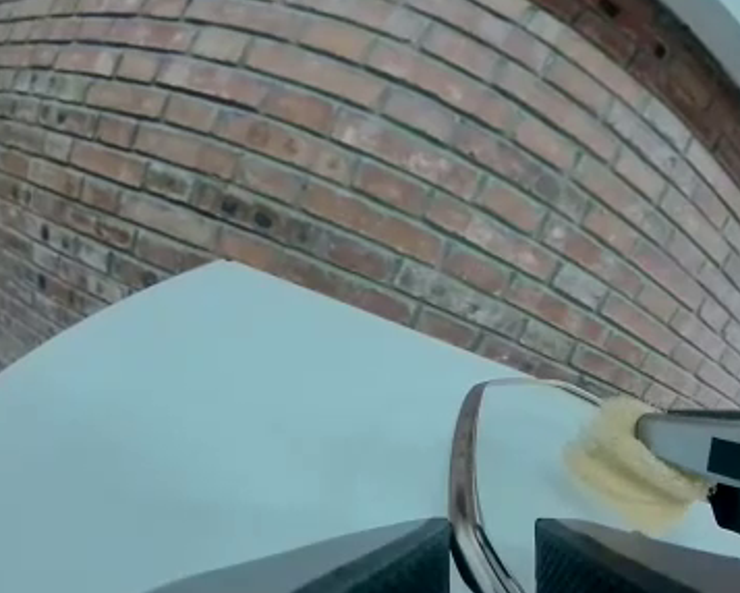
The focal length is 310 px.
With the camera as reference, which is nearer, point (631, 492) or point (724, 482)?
point (724, 482)

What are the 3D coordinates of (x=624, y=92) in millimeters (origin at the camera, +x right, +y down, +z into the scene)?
(377, -375, 382)

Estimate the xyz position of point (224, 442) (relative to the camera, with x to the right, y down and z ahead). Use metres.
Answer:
(-0.088, 0.078, 0.173)

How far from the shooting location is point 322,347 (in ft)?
1.016

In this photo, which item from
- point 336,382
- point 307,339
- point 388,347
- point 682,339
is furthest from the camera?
point 682,339

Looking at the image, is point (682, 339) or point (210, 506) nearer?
point (210, 506)

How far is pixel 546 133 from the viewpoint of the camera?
1.407ft

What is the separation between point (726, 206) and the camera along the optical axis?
0.370 m

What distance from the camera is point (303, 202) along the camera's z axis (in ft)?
1.693

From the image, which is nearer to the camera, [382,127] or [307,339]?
[307,339]

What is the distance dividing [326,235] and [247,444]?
0.388 metres

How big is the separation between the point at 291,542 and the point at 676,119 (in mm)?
758

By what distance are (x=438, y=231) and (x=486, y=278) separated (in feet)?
0.361

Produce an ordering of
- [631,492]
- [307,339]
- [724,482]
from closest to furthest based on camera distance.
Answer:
[724,482] → [631,492] → [307,339]

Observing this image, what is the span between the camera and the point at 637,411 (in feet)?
0.463

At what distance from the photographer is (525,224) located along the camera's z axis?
46.8 cm

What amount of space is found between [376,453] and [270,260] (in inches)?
16.39

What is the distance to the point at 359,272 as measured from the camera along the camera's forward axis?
529mm

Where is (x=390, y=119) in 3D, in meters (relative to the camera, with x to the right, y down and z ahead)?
(0.017, -0.264, 0.467)

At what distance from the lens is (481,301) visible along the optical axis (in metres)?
0.509

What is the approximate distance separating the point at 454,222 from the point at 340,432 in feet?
1.242

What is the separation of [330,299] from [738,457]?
429mm

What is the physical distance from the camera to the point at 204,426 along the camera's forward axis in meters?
0.179
